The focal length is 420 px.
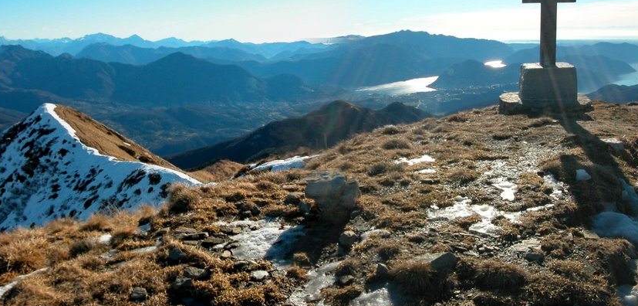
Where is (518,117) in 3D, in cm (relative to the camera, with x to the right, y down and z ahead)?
(906, -160, 1954)

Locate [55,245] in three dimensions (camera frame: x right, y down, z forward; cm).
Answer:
(-557, 195, 877)

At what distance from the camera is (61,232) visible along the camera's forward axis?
32.9 ft

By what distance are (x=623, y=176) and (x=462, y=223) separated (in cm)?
529

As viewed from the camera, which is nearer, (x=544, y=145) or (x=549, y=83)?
(x=544, y=145)

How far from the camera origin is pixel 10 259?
783 cm

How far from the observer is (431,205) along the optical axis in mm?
9930

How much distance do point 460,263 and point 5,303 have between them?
714 centimetres

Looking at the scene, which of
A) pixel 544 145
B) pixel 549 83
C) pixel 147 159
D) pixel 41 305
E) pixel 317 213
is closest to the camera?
pixel 41 305

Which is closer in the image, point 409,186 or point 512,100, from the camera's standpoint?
point 409,186

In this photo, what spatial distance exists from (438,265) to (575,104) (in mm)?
16635

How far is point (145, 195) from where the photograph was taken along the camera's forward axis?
2255 centimetres

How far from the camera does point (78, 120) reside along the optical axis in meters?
48.5

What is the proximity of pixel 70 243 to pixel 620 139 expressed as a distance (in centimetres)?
1589

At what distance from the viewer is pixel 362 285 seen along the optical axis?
22.8 ft

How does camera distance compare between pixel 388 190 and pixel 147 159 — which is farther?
pixel 147 159

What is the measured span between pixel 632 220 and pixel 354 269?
5.85m

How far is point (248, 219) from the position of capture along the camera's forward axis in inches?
396

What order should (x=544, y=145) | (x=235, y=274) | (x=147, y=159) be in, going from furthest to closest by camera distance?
1. (x=147, y=159)
2. (x=544, y=145)
3. (x=235, y=274)

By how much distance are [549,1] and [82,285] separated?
73.4 feet

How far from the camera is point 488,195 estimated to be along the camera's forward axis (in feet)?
33.9

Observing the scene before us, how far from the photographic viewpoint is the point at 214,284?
687cm

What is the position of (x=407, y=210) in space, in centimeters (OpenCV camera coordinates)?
(200, 130, 970)
